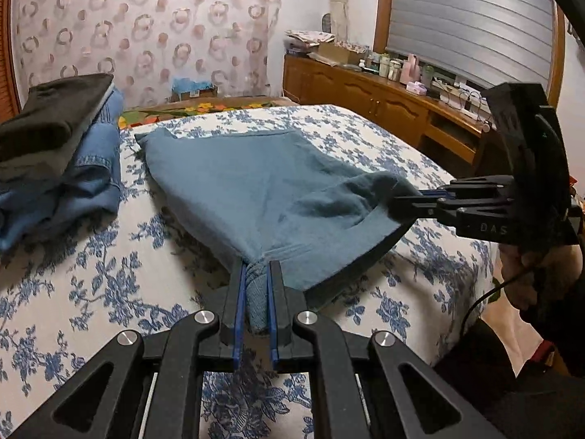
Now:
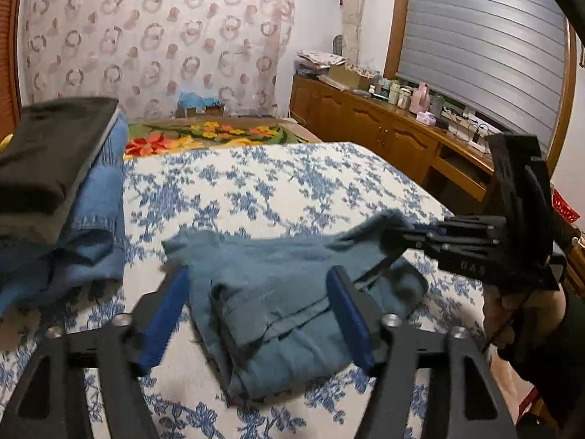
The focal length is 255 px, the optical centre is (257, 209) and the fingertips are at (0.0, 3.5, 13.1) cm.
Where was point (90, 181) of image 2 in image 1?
[91, 133]
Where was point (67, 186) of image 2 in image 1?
[73, 126]
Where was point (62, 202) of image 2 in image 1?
[69, 139]
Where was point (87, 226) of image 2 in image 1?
[88, 163]
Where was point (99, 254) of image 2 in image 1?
[97, 188]
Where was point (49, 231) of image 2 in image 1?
[57, 163]
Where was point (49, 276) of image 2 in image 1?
[53, 210]
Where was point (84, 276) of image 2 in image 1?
[84, 207]
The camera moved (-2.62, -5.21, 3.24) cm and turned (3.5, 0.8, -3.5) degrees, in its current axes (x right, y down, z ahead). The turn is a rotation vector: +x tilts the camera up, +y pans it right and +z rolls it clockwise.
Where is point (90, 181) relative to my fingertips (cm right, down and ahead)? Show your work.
Same point in image 1: (91, 133)
Lens distortion: too large to triangulate
Depth ≈ 18.5 cm
Right of the camera ≈ -14.4 cm
Down from the camera ≈ -2.5 cm
Offset = (right, down, depth) − fingertips = (-14.4, -2.5, 18.5) − (0.0, 3.5, 13.1) = (-14.4, -6.0, 5.4) cm
Between the fingers? no
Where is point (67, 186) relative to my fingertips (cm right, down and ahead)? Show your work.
Same point in image 1: (73, 126)
Lens distortion: too large to triangulate
Depth ≈ 13.1 cm
Right of the camera ≈ -12.3 cm
Down from the camera ≈ -1.5 cm
Offset = (right, down, depth) − fingertips = (-12.3, -1.5, 13.1) − (0.0, 3.5, 13.1) = (-12.3, -5.0, 0.0) cm
Between the fingers? no
